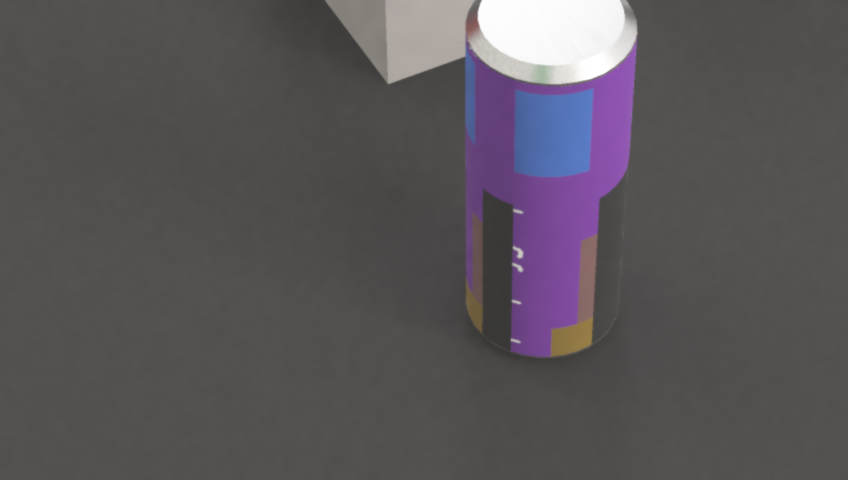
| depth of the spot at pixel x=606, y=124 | 0.731 m. |
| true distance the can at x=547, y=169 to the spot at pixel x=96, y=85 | 0.239 m. |
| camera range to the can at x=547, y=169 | 0.736 m. |
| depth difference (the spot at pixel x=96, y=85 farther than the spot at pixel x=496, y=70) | 0.191 m. |
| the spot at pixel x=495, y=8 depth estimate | 0.729 m. |
